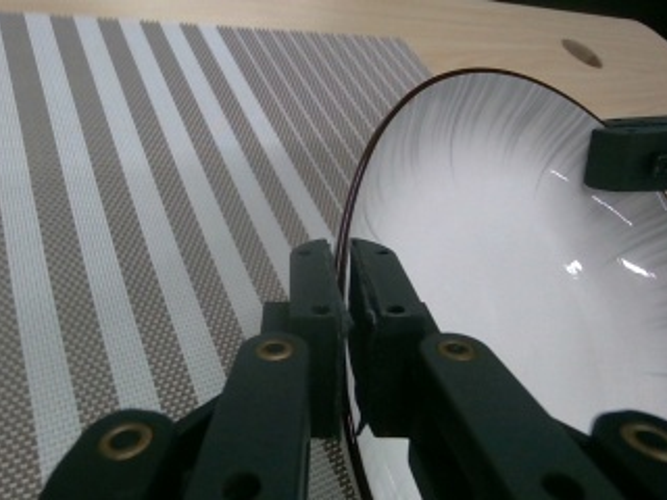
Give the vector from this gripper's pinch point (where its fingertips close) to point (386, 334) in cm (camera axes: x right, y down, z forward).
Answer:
(0.9, 0.7, -3.7)

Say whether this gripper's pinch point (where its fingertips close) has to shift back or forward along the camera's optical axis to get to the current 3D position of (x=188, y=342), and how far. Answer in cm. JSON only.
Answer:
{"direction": "forward", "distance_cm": 3.9}

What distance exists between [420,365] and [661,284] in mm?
172

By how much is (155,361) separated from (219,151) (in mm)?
107

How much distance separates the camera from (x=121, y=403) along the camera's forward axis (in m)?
0.13

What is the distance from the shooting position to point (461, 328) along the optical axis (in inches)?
6.99

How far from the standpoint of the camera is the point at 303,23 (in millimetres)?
312

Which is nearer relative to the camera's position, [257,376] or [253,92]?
[257,376]

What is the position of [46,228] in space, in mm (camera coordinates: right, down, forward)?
(-105, -8, 156)

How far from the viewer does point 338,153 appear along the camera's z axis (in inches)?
9.55

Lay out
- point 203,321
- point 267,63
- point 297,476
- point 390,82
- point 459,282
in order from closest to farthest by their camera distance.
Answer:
point 297,476, point 203,321, point 459,282, point 267,63, point 390,82

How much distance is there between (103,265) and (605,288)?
8.04 inches

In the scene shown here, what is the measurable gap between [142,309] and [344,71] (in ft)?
0.69

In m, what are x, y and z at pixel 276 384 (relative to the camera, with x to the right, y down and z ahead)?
(-0.008, 0.019, 0.063)

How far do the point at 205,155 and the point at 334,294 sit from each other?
145mm

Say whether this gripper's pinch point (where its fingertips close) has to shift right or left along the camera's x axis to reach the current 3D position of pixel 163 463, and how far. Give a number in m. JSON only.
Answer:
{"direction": "left", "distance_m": 0.020}

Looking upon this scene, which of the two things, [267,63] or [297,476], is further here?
[267,63]

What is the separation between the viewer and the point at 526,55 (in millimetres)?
425

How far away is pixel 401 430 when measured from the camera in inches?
3.13

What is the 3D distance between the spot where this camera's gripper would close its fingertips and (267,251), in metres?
0.08

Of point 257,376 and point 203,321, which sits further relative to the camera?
point 203,321

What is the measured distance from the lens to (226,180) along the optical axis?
20.2 cm

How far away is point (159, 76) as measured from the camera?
226mm

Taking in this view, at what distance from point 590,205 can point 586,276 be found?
0.100 ft

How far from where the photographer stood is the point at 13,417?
120 millimetres

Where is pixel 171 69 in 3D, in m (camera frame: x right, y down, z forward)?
(-0.086, -0.096, 0.232)

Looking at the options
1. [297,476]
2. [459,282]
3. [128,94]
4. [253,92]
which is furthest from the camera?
[253,92]
